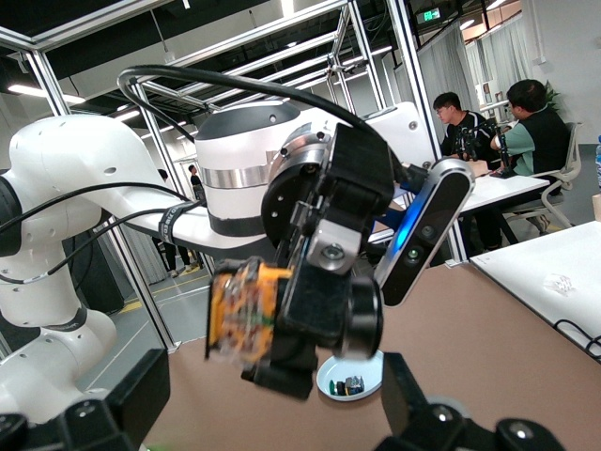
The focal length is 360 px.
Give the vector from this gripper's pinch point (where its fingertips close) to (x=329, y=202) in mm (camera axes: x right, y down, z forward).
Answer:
(25, -73, 30)

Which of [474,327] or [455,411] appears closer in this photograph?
[455,411]

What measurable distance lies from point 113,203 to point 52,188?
0.228 feet

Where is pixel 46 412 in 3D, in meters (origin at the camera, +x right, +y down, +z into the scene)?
(-0.412, 0.297, 0.579)

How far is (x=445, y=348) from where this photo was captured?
0.90 meters

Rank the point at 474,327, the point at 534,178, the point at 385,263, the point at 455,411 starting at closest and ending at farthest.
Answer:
the point at 455,411
the point at 385,263
the point at 474,327
the point at 534,178

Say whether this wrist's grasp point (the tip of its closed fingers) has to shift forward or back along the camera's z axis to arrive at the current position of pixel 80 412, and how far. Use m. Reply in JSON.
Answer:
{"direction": "back", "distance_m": 0.059}

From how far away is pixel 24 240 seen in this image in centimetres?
44.2

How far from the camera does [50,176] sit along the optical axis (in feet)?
1.32

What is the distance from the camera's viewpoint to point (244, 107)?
31.7 centimetres

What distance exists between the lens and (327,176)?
189 mm

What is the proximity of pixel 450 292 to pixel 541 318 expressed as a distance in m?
0.28

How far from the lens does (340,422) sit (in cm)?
77.6

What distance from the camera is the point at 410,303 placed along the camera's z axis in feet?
3.81

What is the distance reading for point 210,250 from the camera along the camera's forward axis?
37.8 cm

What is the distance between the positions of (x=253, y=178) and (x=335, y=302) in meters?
0.16

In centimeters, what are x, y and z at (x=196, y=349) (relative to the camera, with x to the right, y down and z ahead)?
(-39.2, 45.1, 133.9)

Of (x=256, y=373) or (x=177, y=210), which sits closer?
(x=256, y=373)

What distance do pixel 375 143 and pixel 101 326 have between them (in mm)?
685

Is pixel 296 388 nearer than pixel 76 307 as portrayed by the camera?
Yes

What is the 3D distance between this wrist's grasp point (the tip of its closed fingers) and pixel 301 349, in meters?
0.04

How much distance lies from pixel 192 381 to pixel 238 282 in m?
1.09

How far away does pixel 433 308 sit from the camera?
3.551ft

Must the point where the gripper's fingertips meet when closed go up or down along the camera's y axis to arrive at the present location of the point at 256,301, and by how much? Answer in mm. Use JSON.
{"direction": "up", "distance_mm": 21}

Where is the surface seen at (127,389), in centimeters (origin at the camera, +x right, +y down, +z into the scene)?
(-5.8, 5.4, 11.9)

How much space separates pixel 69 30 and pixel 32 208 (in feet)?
3.64

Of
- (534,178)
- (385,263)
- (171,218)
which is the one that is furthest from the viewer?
(534,178)
